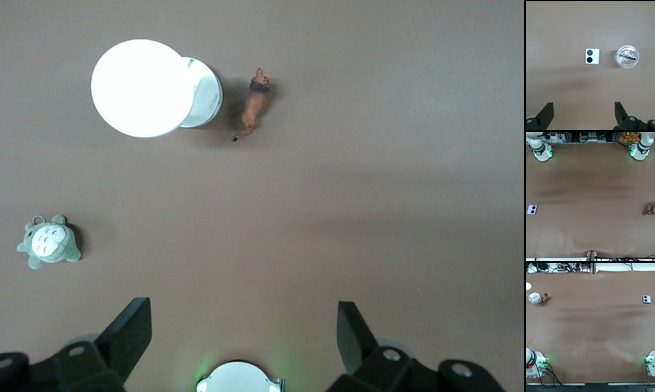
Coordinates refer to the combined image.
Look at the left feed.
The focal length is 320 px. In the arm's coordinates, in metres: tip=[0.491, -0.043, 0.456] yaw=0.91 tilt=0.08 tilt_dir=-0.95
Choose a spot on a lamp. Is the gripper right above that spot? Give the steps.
Lamp: pixel (141, 88)
Where the gripper would land: (264, 192)
Error right in the image: about -0.134 m
Error up in the image: about 0.158 m
Image right, in the arm's axes = (cos(yaw), sin(yaw)) = (cos(0.91), sin(0.91)) = (0.614, 0.790)
Image up, in the arm's axes = (-sin(yaw), cos(yaw)) = (-0.790, 0.614)
Move = error right * image right + error up * image up = -0.134 * (0.614, 0.790) + 0.158 * (-0.790, 0.614) = (-0.207, -0.009) m
Target = tip + move = (0.491, -0.043) + (-0.207, -0.009) = (0.284, -0.052) m
Length of the move = sqrt((-0.207)^2 + (-0.009)^2) = 0.207 m
Lined up (within 0.02 m)? 0.207 >= 0.02, so no
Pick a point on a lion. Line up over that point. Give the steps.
Lion: pixel (256, 101)
Where the gripper would land: (264, 192)
Error right in the image: about -0.008 m
Error up in the image: about 0.162 m
Image right, in the arm's axes = (cos(yaw), sin(yaw)) = (cos(0.91), sin(0.91)) = (0.614, 0.790)
Image up, in the arm's axes = (-sin(yaw), cos(yaw)) = (-0.790, 0.614)
Move = error right * image right + error up * image up = -0.008 * (0.614, 0.790) + 0.162 * (-0.790, 0.614) = (-0.133, 0.093) m
Target = tip + move = (0.491, -0.043) + (-0.133, 0.093) = (0.358, 0.050) m
Length of the move = sqrt((-0.133)^2 + 0.093^2) = 0.162 m
Lined up already (within 0.02 m)? 0.162 >= 0.02, so no
